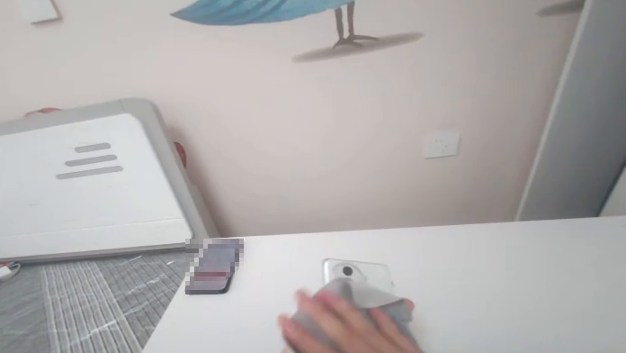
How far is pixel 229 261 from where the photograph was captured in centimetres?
50.2

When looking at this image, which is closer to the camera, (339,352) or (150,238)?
(339,352)

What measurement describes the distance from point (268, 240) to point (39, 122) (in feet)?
2.404

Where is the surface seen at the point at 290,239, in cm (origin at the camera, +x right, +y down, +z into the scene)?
(-4.7, 16.4, 55.2)

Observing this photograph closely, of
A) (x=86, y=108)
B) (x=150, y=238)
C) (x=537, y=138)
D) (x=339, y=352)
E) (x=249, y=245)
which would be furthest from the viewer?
(x=537, y=138)

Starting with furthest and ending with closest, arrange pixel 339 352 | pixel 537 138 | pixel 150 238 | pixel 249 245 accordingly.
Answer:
pixel 537 138 > pixel 150 238 > pixel 249 245 > pixel 339 352

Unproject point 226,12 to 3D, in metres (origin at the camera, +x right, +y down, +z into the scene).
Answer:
(-0.205, -0.500, 0.669)

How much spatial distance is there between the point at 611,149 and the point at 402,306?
2.695ft

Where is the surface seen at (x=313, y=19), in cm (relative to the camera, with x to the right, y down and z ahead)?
(-0.7, -48.1, 71.5)

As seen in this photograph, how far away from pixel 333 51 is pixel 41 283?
47.69 inches

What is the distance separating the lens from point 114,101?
644mm

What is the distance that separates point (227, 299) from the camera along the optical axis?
0.423 metres

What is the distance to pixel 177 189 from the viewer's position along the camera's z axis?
0.724 meters

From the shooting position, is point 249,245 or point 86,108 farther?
point 86,108

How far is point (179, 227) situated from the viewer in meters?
0.767

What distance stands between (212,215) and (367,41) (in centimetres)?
74.5

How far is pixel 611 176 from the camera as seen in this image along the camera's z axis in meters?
0.817

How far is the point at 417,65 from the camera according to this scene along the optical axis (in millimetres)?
823

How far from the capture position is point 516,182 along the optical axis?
100.4 centimetres

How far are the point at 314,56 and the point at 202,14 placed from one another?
0.940 ft

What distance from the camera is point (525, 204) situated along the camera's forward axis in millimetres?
1019

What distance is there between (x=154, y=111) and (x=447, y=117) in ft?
2.553
